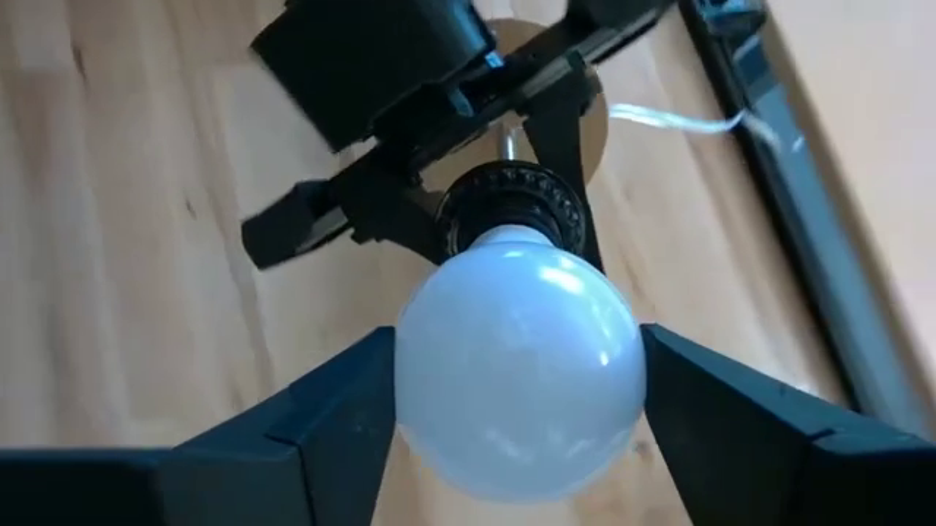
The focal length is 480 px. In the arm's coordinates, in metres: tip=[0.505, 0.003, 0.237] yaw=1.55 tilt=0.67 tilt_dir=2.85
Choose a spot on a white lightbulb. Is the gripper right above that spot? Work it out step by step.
White lightbulb: pixel (521, 366)
Going straight down, the gripper lands at: (522, 345)
Error right in the picture: about -0.005 m
Error up in the picture: about -0.006 m
Picture right, in the arm's axes = (cos(yaw), sin(yaw)) = (cos(1.55), sin(1.55)) = (0.021, 1.000)
Picture up, in the arm's axes = (-sin(yaw), cos(yaw)) = (-1.000, 0.021)
Move = error right * picture right + error up * picture up = -0.005 * (0.021, 1.000) + (-0.006) * (-1.000, 0.021) = (0.006, -0.005) m
Target = tip + move = (0.505, 0.003) + (0.006, -0.005) = (0.511, -0.002) m
Length of the move = sqrt(0.006^2 + (-0.005)^2) = 0.008 m
Lined up (within 0.02 m)? 0.008 < 0.02, so yes
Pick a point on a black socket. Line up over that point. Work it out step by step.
Black socket: pixel (465, 205)
Going straight down, the gripper lands at: (522, 345)
Error right in the picture: about -0.004 m
Error up in the picture: about 0.055 m
Picture right, in the arm's axes = (cos(yaw), sin(yaw)) = (cos(1.55), sin(1.55)) = (0.021, 1.000)
Picture up, in the arm's axes = (-sin(yaw), cos(yaw)) = (-1.000, 0.021)
Move = error right * picture right + error up * picture up = -0.004 * (0.021, 1.000) + 0.055 * (-1.000, 0.021) = (-0.055, -0.003) m
Target = tip + move = (0.505, 0.003) + (-0.055, -0.003) = (0.450, 0.000) m
Length of the move = sqrt((-0.055)^2 + (-0.003)^2) = 0.055 m
Lined up before the move (within 0.02 m)? 0.055 >= 0.02, so no
